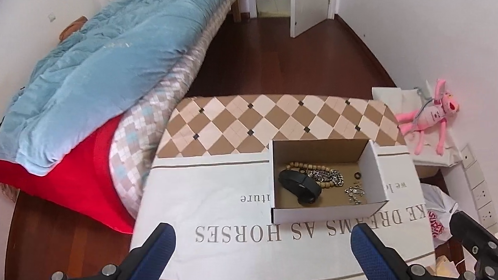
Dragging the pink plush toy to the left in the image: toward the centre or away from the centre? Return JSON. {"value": "toward the centre"}
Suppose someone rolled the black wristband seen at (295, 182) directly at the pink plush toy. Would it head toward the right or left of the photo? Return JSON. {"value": "right"}
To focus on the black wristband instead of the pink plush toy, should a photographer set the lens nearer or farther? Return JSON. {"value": "nearer"}
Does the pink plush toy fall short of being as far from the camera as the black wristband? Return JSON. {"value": "no"}
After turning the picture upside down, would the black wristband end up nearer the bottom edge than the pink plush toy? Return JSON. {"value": "no"}
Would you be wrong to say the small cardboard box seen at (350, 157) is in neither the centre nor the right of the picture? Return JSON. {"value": "yes"}
